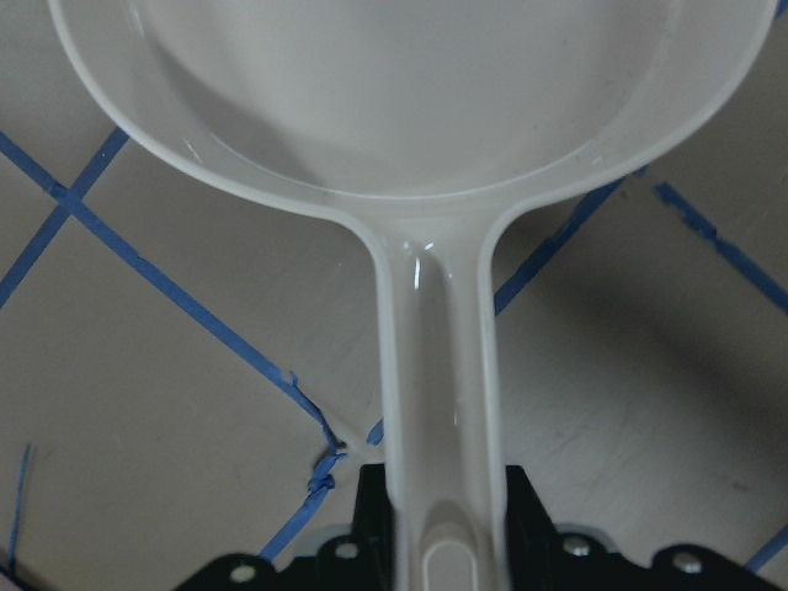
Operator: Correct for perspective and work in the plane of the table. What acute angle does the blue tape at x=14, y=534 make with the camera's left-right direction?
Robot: 78°
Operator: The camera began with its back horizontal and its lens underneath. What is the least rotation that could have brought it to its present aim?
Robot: 8°
